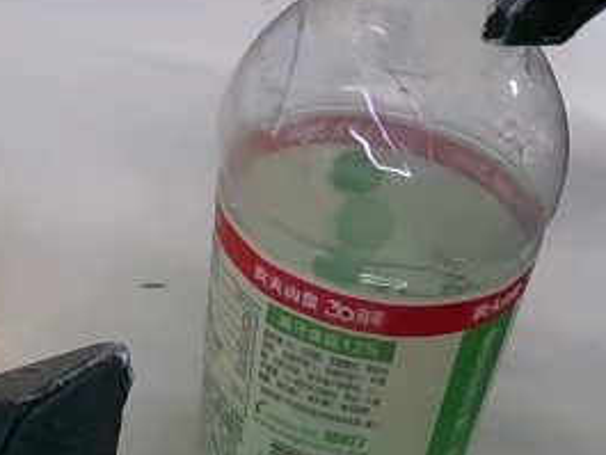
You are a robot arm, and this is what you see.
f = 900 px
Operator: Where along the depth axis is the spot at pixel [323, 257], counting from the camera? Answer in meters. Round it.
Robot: 0.15 meters
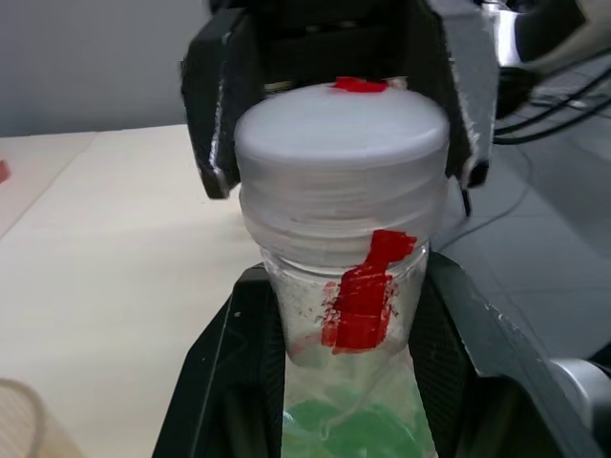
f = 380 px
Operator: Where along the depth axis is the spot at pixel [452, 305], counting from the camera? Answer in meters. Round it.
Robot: 0.06 meters
